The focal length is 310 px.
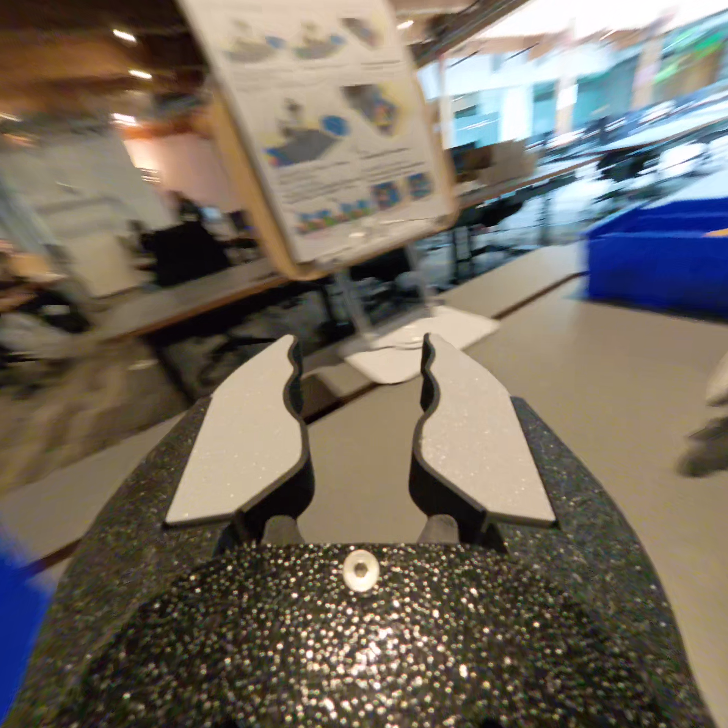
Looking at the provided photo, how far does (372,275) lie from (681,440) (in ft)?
7.14

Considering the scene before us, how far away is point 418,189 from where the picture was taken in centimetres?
48.0

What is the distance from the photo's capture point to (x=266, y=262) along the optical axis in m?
1.93

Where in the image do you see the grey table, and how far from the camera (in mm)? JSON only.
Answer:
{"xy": [551, 394], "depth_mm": 341}

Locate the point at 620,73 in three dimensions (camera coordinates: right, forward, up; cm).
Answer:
(414.1, 492.3, 468.5)

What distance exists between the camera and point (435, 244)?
4327 mm

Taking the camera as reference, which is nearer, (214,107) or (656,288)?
(214,107)

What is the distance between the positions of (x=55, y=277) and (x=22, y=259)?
0.35 m

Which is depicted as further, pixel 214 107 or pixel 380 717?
pixel 214 107

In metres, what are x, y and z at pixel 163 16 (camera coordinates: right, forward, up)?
(-2.401, 3.659, 4.159)

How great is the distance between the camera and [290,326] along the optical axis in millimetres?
2935

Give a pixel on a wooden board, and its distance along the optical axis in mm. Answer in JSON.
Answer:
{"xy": [327, 130], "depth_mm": 407}

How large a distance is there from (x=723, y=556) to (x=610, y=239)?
408 mm

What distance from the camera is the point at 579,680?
40mm

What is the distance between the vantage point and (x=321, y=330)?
8.626 ft

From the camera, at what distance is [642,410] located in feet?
0.97

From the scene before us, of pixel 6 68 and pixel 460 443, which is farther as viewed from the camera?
pixel 6 68

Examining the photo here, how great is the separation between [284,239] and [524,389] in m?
0.35

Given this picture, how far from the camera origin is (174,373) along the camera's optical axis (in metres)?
1.76
